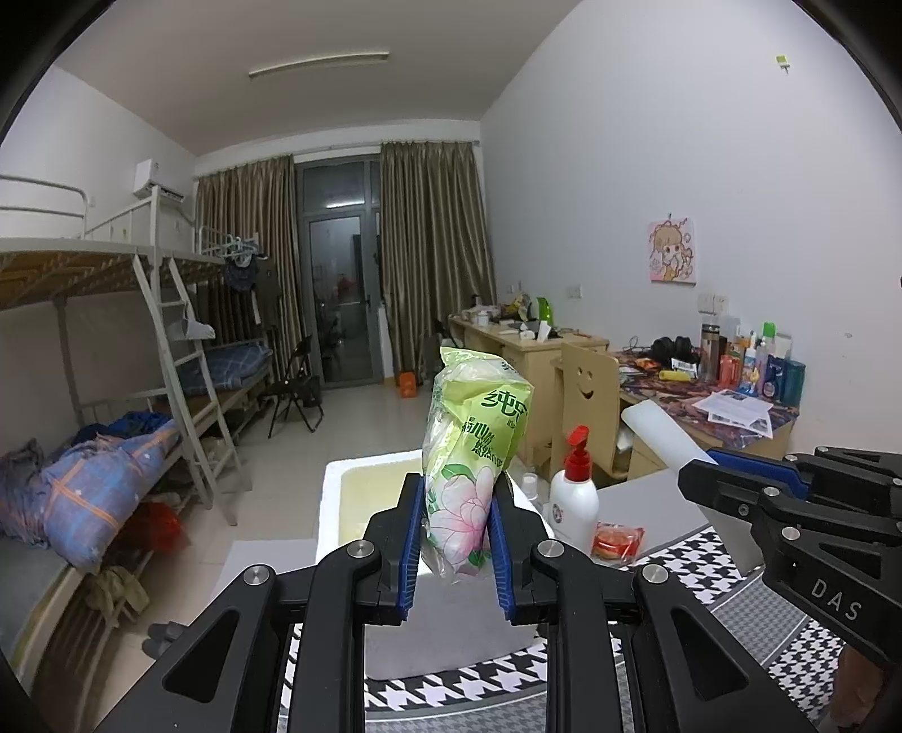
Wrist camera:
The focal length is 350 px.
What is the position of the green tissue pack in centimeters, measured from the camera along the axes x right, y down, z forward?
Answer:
(0.6, 1.6, 10.6)
